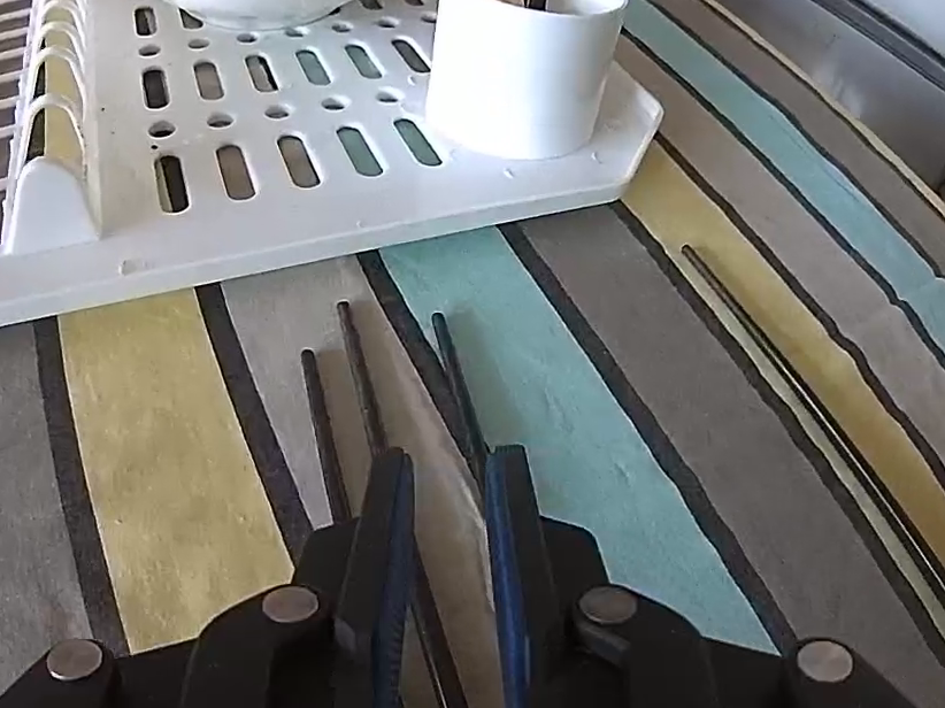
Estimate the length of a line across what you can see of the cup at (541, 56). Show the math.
True size ~ 6.4 cm
Endpoints: (433, 42), (610, 65)
Size in the image = sqrt((610 - 433)**2 + (65 - 42)**2) = 178 px
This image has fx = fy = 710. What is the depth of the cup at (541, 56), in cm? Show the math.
Depth = focal length * true size / size in the image = 710 * 6.4 / 178 = 25.5 cm
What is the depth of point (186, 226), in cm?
21.1
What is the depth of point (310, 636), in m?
0.076
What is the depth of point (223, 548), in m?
0.155
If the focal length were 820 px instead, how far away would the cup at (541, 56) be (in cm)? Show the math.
Depth = focal length * true size / size in the image = 820 * 6.4 / 178 = 29.5 cm
